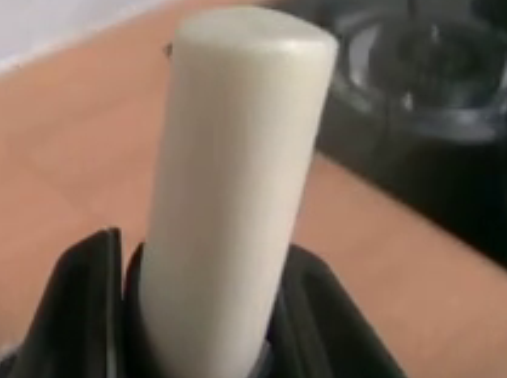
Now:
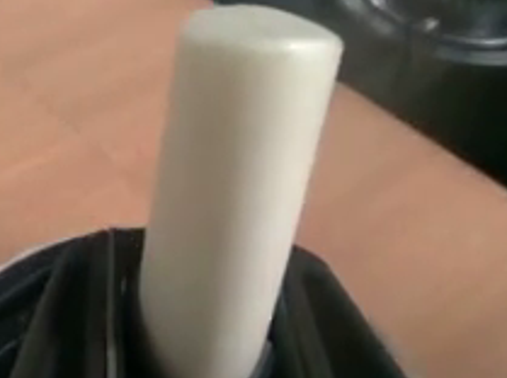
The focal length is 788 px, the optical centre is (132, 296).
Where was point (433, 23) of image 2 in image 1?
[408, 101]
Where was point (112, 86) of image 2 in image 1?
[112, 160]
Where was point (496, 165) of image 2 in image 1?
[471, 232]
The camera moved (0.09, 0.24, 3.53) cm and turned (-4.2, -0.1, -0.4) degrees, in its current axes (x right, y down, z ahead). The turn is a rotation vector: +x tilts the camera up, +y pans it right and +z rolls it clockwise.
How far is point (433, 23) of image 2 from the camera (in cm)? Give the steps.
Match in image 1: (408, 101)
Lens distortion: small
Corrected for the turn = (408, 101) rotated by (4.2, 0.1, 0.4) degrees = (417, 40)
Parallax in y = 40 − 23 = 17 px
Pixels from centre = 40 − 296 = -256 px
Depth = (focal length × move down − pixels from centre × move ahead) ÷ parallax = (788 × 0.24 − (-256) × 3.53) ÷ 17 = (189.12 − (-903.68)) ÷ 17 = 1092.8 ÷ 17 = 64.3 cm
